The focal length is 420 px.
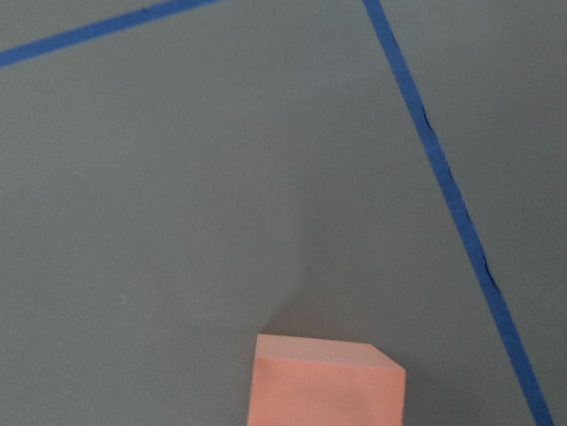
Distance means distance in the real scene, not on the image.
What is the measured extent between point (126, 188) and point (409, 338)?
0.600 feet

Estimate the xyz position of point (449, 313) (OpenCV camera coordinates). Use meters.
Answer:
(0.094, 0.057, 0.237)

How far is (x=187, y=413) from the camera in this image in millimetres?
226

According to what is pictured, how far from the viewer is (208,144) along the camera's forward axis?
0.25m

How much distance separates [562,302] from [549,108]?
11.7 cm

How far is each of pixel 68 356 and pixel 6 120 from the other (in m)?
0.14

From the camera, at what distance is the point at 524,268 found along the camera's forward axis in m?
0.24

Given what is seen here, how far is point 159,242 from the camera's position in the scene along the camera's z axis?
0.24 m

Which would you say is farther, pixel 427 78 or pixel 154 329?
pixel 427 78

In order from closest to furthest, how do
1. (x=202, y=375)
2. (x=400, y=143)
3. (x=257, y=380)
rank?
(x=257, y=380), (x=202, y=375), (x=400, y=143)

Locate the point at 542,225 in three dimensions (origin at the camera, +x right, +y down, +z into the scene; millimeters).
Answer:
(153, 7, 246)

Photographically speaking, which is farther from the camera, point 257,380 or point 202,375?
point 202,375

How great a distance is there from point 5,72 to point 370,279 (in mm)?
249

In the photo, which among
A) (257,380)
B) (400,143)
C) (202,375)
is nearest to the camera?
(257,380)

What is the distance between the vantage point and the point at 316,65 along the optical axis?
25.5cm

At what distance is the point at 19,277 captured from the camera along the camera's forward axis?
0.23 m

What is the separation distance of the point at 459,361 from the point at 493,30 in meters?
0.20

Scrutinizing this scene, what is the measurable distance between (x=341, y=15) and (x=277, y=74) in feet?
0.18

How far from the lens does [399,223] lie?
0.797 ft

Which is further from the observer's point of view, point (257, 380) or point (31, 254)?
point (31, 254)

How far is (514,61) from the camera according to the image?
259 mm

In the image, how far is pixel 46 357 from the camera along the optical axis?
0.23 meters

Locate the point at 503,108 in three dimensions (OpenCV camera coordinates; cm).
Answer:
(13.5, -6.4, 25.5)
